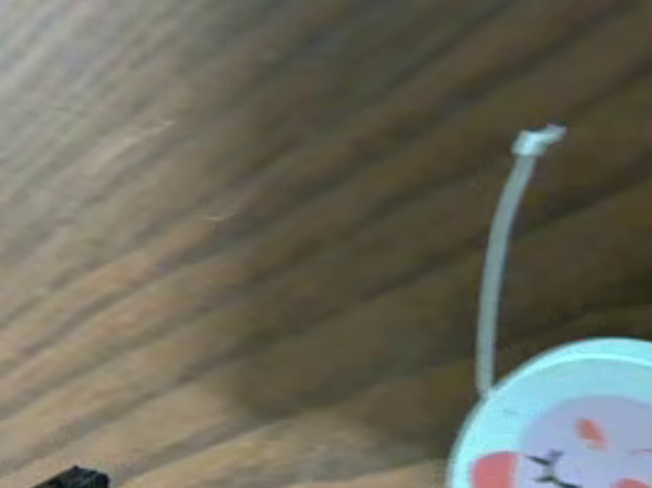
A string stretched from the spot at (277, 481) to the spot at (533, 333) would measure 5.7 cm.
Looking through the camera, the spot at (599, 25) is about 10.5 cm away.
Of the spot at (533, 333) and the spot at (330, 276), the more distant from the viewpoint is the spot at (330, 276).
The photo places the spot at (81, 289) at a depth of 17.0 cm.
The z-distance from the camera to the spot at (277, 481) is 14.5 cm.
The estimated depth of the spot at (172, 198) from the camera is 15.4 cm.
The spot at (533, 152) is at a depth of 11.2 cm.
